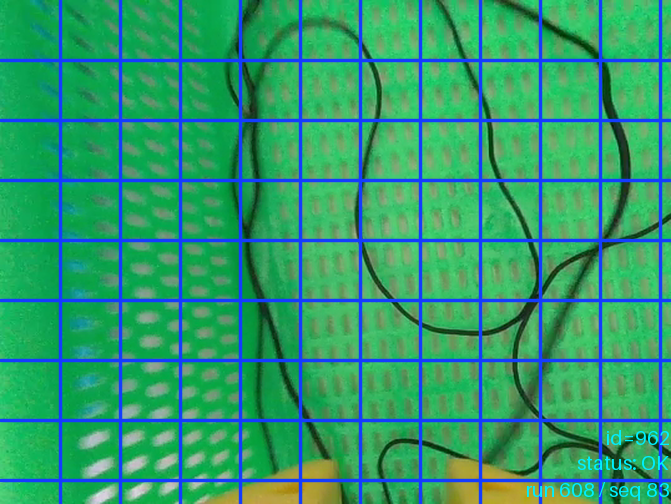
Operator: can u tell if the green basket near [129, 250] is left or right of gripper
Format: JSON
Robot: {"answer": "left"}
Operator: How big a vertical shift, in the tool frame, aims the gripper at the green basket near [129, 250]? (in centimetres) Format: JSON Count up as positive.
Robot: {"up_cm": 2.5}
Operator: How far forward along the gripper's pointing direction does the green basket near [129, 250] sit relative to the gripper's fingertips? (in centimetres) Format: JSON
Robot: {"answer_cm": 6.1}
